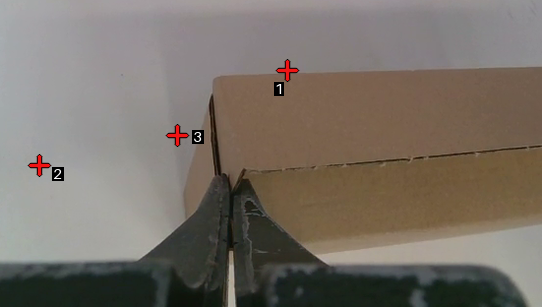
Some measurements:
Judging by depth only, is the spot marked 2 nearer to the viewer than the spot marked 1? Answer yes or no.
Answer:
yes
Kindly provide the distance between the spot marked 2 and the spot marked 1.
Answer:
about 0.219 m
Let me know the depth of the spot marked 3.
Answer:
about 0.338 m
